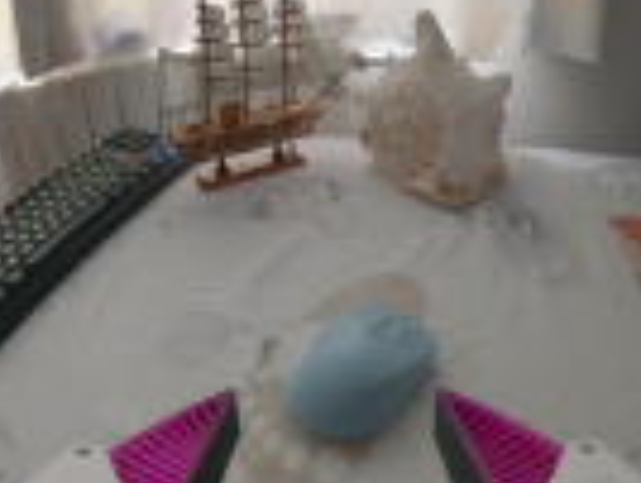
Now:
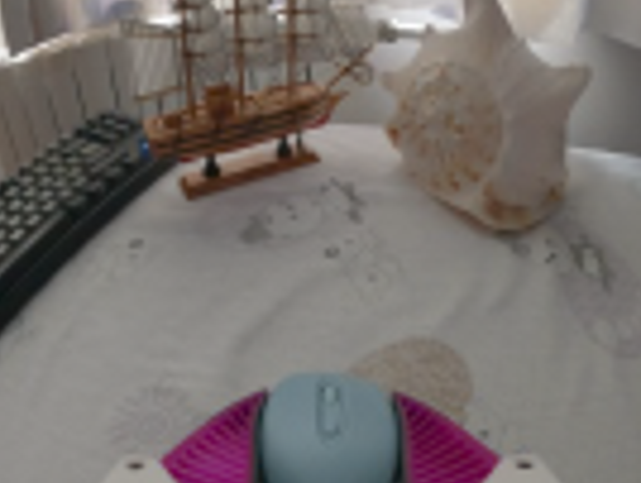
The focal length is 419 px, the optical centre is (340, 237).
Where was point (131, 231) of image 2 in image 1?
[160, 214]
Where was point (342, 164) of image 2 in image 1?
[324, 165]
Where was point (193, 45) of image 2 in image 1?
[213, 71]
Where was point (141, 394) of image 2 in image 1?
[181, 316]
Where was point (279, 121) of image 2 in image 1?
[276, 131]
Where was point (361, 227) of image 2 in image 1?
[341, 206]
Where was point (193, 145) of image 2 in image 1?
[211, 148]
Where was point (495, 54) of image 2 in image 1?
[439, 72]
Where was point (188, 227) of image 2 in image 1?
[207, 210]
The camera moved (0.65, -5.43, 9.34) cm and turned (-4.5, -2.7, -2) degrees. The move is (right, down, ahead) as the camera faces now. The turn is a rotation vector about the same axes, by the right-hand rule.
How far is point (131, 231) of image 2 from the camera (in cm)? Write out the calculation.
Same point in image 1: (160, 214)
Lens distortion: too large to triangulate
Estimated depth ~ 30.8 cm
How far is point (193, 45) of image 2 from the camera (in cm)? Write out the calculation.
Same point in image 1: (213, 71)
Lens distortion: too large to triangulate
Estimated depth ~ 26.8 cm
